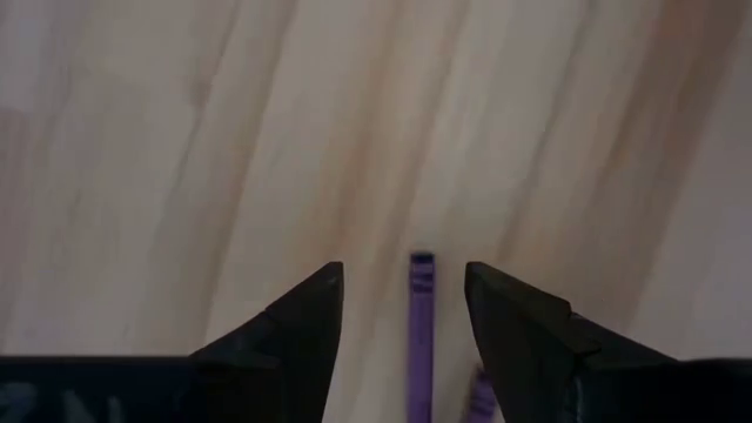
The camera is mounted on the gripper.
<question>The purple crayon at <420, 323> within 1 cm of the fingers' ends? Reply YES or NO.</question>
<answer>NO</answer>
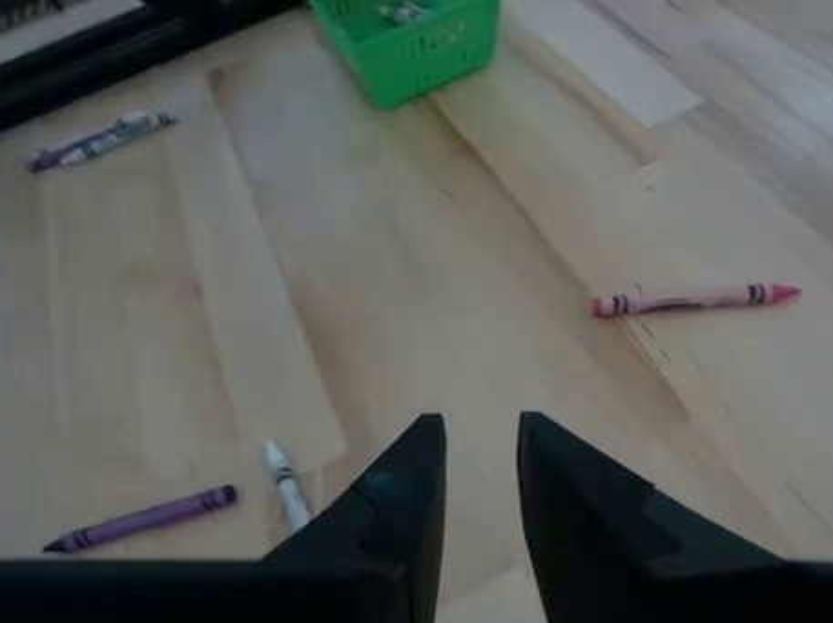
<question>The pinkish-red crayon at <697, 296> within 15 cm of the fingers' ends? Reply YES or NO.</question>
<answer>NO</answer>
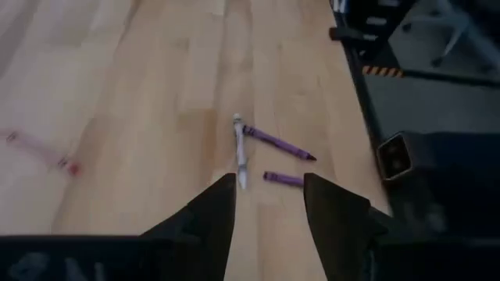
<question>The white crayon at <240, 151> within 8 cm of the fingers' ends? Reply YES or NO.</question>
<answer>NO</answer>
